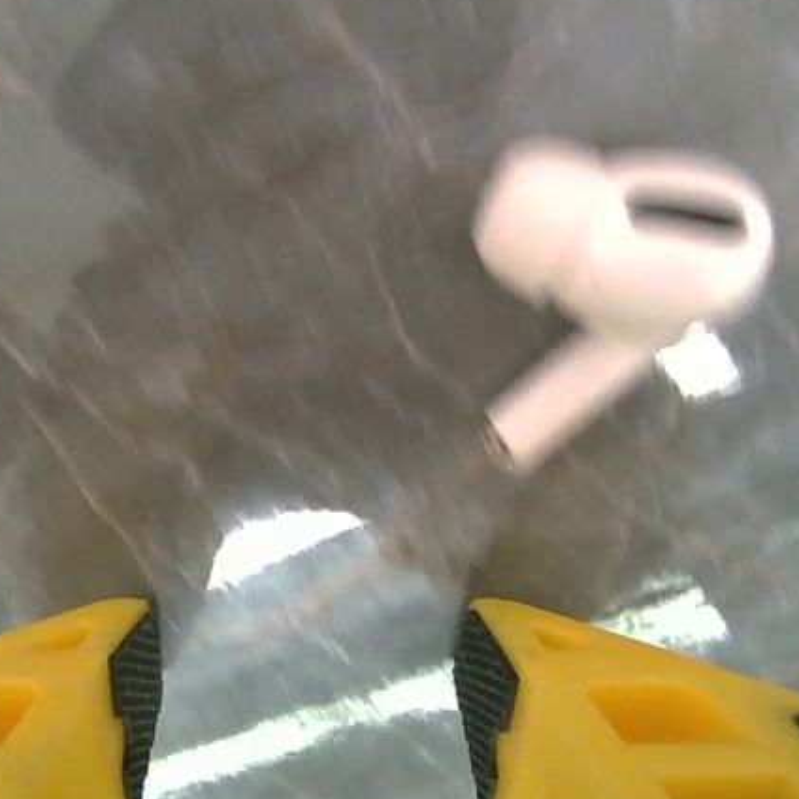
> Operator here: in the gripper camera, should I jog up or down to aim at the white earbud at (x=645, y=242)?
up
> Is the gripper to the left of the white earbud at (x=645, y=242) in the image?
yes
